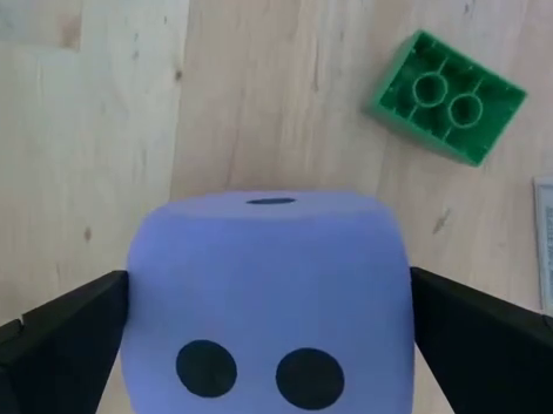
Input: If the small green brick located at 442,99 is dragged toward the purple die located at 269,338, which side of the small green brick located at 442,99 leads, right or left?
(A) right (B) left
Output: (B)
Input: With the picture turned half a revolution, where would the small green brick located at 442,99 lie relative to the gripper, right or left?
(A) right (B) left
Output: (B)
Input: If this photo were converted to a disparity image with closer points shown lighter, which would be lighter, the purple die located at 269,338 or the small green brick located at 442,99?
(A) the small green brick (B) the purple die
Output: (B)
